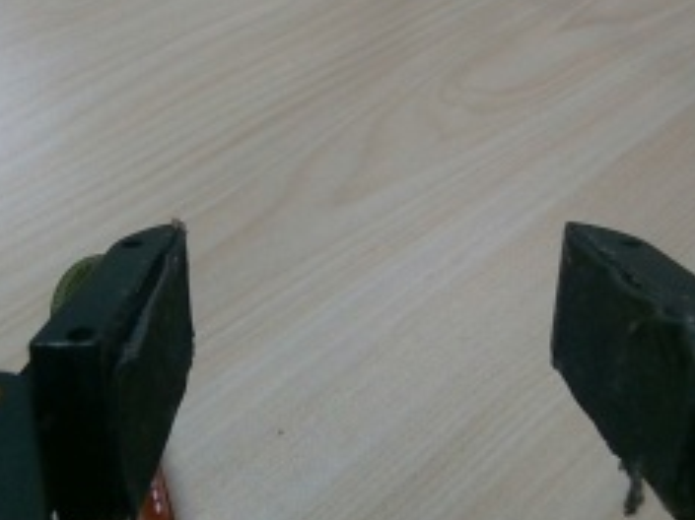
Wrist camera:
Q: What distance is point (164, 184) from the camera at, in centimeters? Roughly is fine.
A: 25 centimeters
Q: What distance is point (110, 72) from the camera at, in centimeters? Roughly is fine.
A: 28 centimeters
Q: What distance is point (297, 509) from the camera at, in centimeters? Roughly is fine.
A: 18 centimeters
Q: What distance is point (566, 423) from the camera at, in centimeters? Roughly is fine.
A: 20 centimeters
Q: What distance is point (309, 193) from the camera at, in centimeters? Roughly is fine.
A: 25 centimeters
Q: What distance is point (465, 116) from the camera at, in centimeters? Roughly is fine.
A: 27 centimeters
